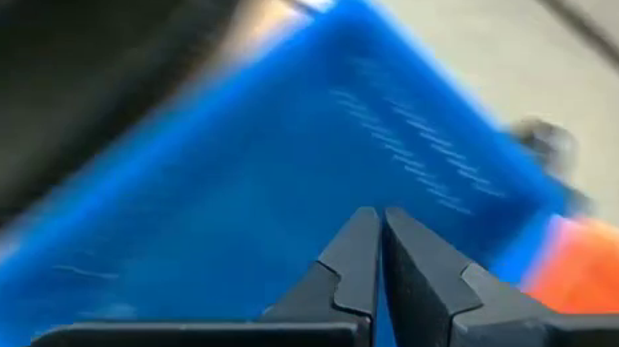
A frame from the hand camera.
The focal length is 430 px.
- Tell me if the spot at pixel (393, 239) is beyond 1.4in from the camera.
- Yes
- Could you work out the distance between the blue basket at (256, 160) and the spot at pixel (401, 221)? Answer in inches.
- They're about 5.6in apart.
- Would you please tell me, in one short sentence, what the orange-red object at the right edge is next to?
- The orange-red object is next to the blue container.
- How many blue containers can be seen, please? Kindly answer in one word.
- One
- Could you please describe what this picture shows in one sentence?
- A blurry close-up shows a dark two-fingered gripper over a blue, tray-like container on a pale surface, with a bright orange-red object at the right edge and a large dark shape at the upper left.
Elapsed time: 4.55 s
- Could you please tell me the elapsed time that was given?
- 4.55 s
